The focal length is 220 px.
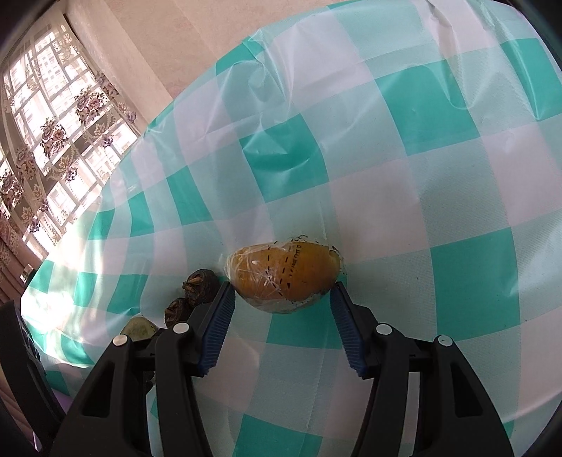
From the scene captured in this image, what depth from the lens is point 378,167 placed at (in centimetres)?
12.2

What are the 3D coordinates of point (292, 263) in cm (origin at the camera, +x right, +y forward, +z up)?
(0.4, 9.9, -1.4)

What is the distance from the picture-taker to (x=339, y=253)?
0.142 metres

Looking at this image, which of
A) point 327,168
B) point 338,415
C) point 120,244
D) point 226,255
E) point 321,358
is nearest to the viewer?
point 338,415

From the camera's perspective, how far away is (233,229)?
7.42 inches

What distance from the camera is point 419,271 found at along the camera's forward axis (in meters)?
0.107

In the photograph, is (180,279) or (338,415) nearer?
(338,415)

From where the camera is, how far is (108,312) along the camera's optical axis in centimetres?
18.9

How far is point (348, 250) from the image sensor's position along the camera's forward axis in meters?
0.138

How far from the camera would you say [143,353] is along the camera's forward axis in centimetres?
6.2

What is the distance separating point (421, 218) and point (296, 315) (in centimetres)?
10.5

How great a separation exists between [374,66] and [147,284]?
0.296 m

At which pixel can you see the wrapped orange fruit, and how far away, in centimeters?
[285,274], 9.7 centimeters

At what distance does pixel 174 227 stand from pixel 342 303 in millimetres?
204

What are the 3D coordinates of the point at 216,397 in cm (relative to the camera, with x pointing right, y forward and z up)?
(-5.0, 12.4, -12.6)

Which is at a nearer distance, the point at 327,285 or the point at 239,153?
the point at 327,285

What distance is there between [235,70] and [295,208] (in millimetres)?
114

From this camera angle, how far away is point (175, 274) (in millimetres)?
224
